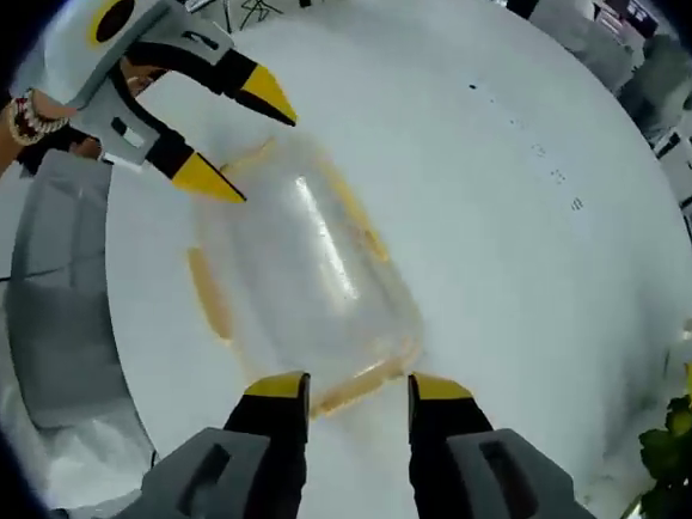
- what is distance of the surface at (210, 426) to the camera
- The surface at (210, 426) sits about 18.6 cm away.
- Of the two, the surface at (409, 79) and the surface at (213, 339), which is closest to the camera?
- Pretty sure it's the surface at (213, 339).
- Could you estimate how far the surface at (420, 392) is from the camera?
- Maybe 9.0 cm.
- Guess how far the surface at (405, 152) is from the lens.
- Somewhere near 24.0 cm.
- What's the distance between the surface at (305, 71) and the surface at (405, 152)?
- Just about 21.2 cm.
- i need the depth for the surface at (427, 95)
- Estimated at 26.2 cm.
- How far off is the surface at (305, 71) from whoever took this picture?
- Roughly 29.3 cm.
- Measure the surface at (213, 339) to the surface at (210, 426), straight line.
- ~9.4 cm
